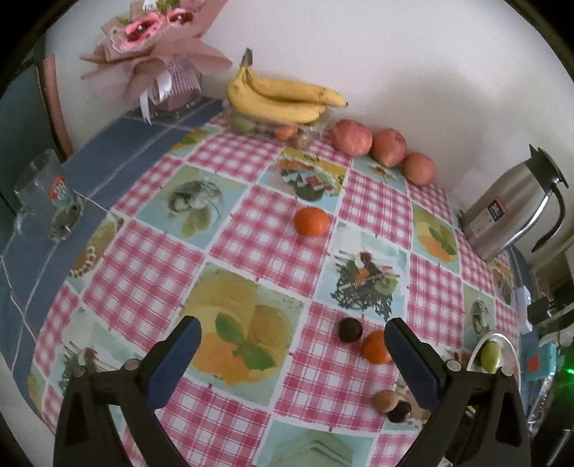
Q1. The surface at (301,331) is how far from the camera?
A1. Approximately 205 millimeters.

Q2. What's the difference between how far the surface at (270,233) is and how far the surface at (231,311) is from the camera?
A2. 52 millimeters behind.

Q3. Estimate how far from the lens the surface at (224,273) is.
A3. I'd say 217 millimeters.

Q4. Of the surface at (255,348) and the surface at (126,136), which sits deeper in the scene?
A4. the surface at (126,136)

